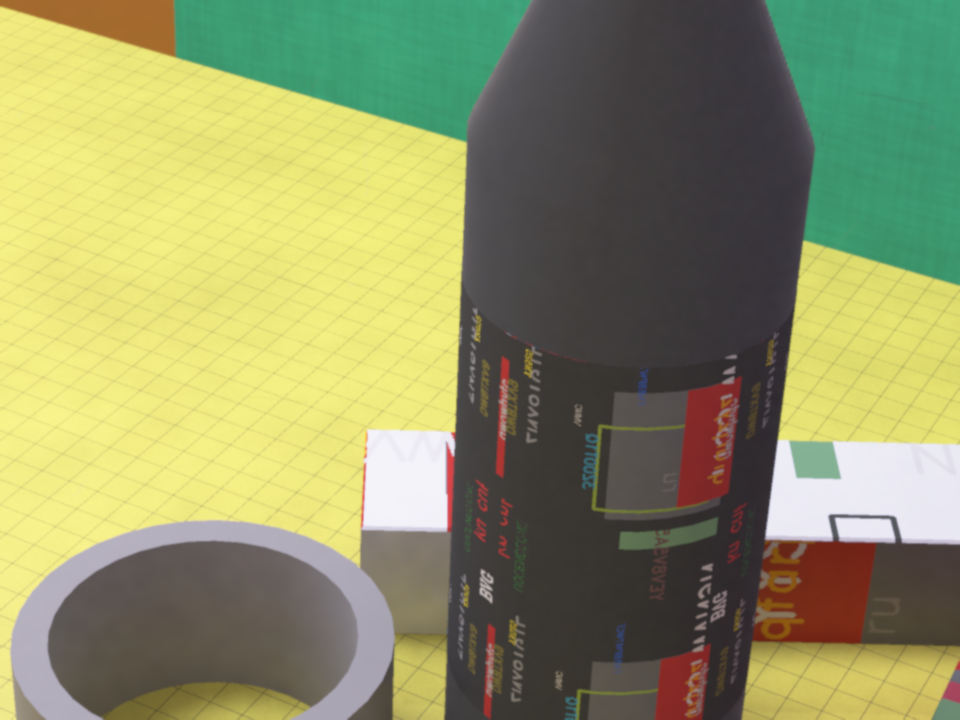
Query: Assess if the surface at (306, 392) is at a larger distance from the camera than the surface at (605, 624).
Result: Yes
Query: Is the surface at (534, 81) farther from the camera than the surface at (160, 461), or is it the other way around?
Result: The surface at (160, 461)
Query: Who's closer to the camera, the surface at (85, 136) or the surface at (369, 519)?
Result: The surface at (369, 519)
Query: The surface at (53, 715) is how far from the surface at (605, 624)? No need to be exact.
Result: 13 centimetres
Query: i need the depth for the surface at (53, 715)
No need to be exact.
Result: 57 centimetres
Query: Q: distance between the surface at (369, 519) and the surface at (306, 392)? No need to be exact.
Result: 12 centimetres
